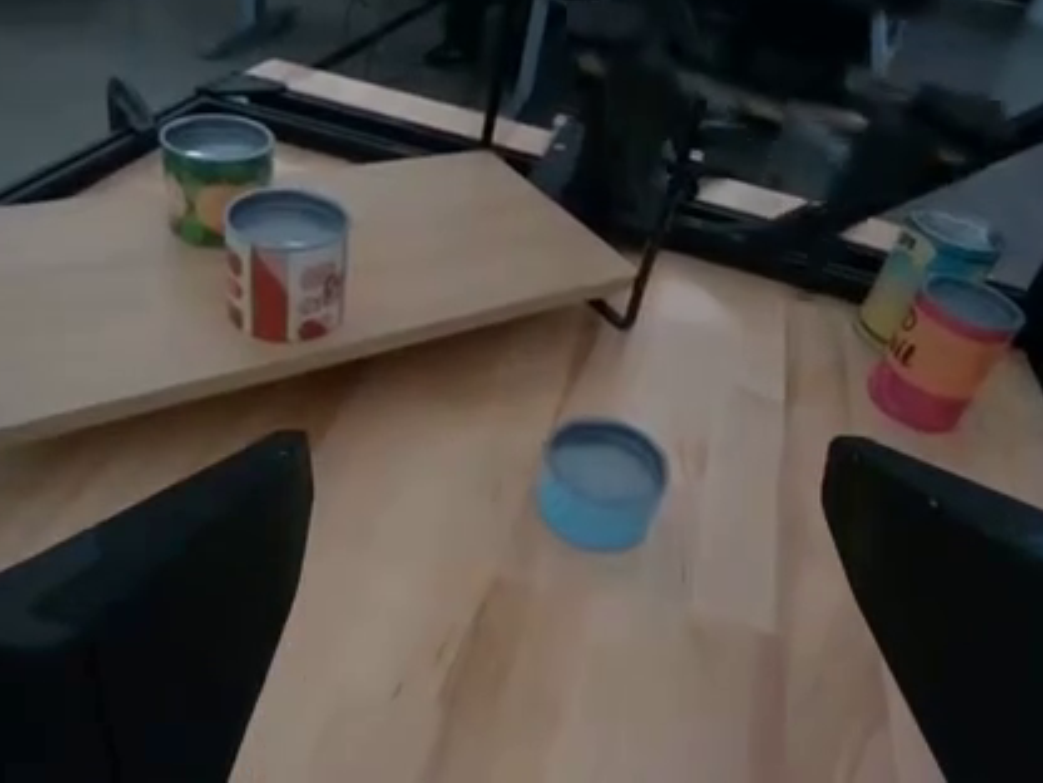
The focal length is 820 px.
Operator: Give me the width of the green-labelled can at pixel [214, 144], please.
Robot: 5.6 cm
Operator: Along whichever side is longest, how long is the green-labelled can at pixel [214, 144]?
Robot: 7.9 cm
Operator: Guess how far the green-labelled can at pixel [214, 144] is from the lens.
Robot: 46.7 cm
